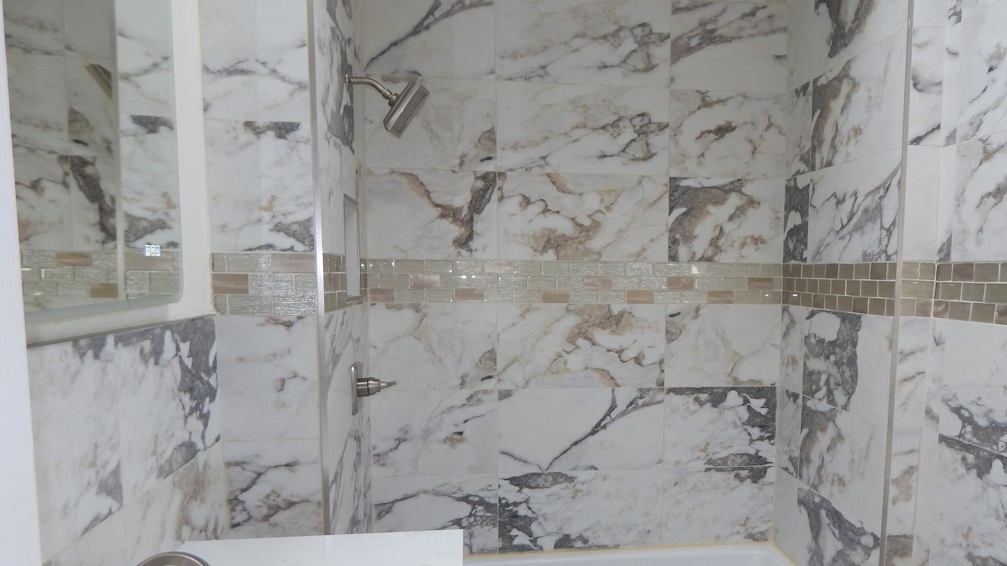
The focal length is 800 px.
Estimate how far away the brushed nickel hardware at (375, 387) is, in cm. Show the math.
Edge pixels: (354, 362), (354, 414)
True size ≈ 15.9 cm
Apparent size = 414 - 362 = 52 px
Distance from the camera = focal length * true size / apparent size = 800 * 15.9 / 52 = 244.6 cm
